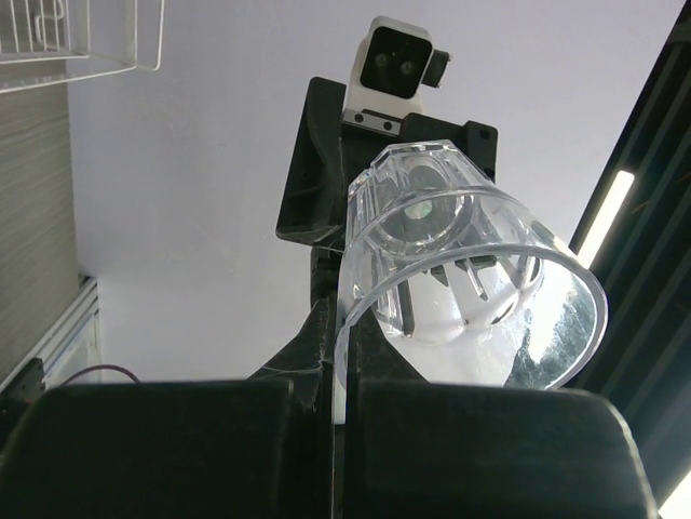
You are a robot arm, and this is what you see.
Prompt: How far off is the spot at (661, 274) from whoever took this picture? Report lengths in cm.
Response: About 189.3 centimeters.

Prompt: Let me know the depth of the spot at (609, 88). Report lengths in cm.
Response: About 72.5 centimeters.

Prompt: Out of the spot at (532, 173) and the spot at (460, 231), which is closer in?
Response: The spot at (460, 231).

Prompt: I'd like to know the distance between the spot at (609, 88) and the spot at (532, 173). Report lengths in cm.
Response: About 18.5 centimeters.

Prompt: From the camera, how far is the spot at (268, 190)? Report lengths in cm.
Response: About 74.9 centimeters.

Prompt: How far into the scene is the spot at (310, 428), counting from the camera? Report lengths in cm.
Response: About 4.7 centimeters.

